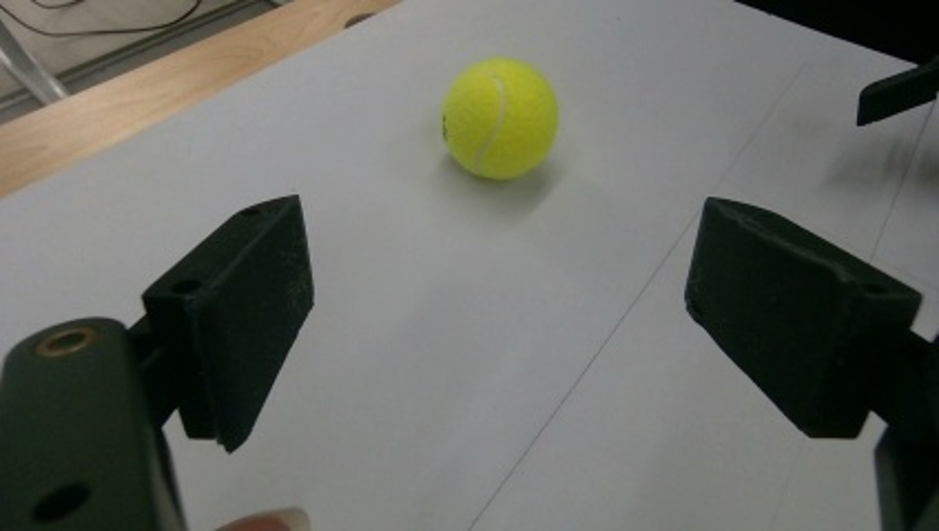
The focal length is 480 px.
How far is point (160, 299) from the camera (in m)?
0.07
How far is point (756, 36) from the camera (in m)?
0.42
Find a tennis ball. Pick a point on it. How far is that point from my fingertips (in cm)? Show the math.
Where the fingertips would meet: at (490, 244), depth ≈ 10.8 cm
Tennis ball: at (499, 105), depth ≈ 24.7 cm
Ahead = object depth − fingertip depth = 24.7 − 10.8 = 13.9 cm
Right of the fingertips ≈ 1.1 cm
Down from the fingertips ≈ -7.8 cm
Total distance = √(ahead² + right² + down²) = √(13.9² + 1.1² + (-7.8)²) = 16.0 cm
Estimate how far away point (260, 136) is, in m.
0.31
